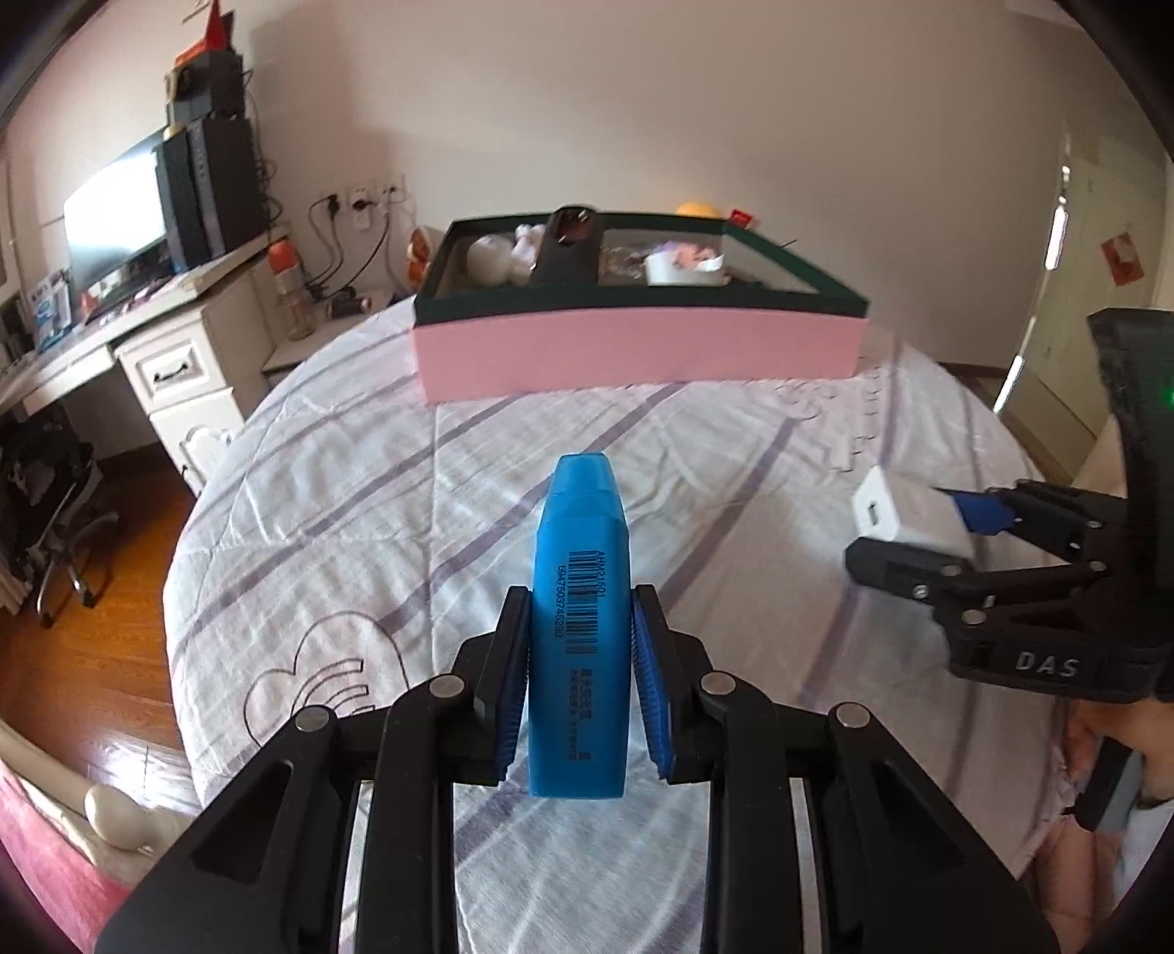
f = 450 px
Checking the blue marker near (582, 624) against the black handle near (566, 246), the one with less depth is the blue marker.
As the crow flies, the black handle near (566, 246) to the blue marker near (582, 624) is 26 centimetres.
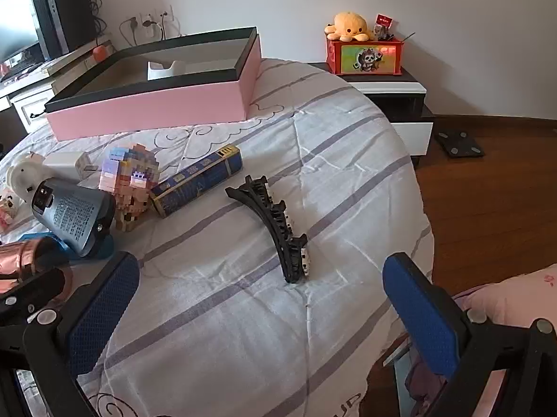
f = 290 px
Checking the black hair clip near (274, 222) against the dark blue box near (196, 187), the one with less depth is the black hair clip.
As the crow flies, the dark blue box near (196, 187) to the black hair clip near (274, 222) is 7 centimetres.
